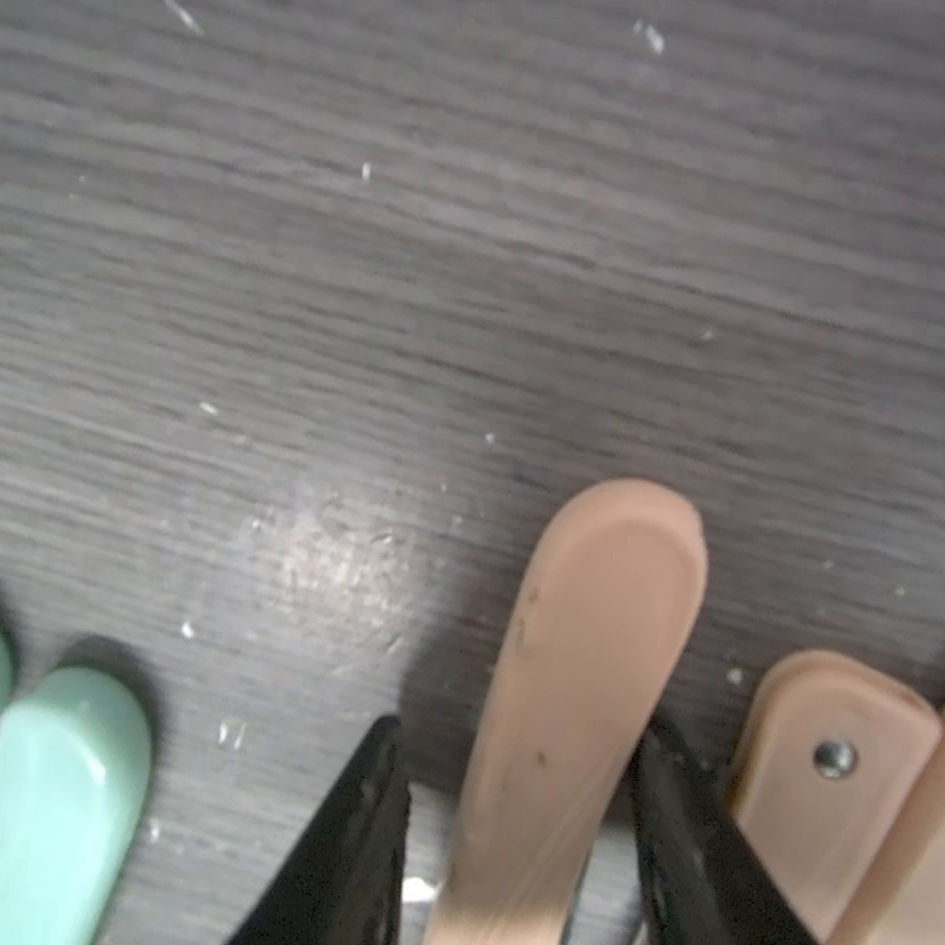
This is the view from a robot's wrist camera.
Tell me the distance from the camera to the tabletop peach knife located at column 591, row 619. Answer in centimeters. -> 7.7
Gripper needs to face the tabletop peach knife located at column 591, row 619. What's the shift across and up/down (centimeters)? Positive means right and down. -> [+0.6, -3.0]
